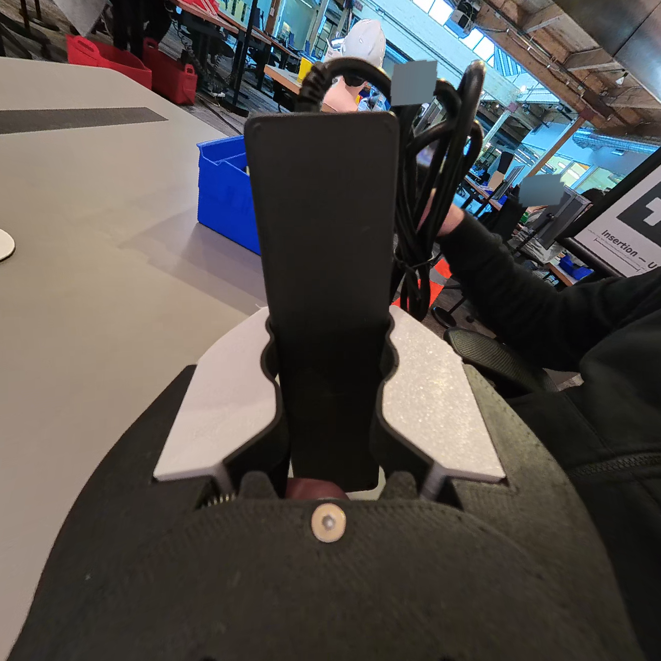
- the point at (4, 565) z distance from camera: 0.141 metres.
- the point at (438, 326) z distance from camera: 2.184 metres.
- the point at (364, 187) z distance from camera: 0.085 metres.
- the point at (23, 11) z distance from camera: 2.116 metres.
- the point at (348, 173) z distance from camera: 0.083 metres.
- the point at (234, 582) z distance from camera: 0.042 metres.
